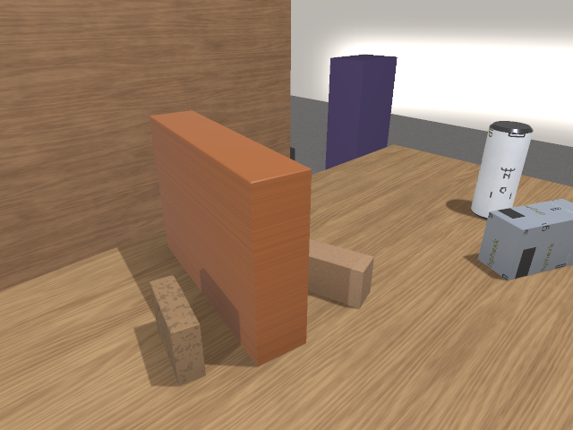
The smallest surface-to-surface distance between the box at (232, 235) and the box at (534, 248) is 0.25 meters.
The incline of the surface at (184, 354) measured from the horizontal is 90 degrees.
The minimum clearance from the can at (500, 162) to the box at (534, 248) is 0.07 meters.
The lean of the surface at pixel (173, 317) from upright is 90 degrees.
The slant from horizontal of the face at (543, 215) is 0 degrees.
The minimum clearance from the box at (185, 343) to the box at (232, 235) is 0.03 meters.
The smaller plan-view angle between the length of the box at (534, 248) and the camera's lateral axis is 19 degrees.
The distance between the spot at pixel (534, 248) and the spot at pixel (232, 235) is 0.34 meters.
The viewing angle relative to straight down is 64 degrees.
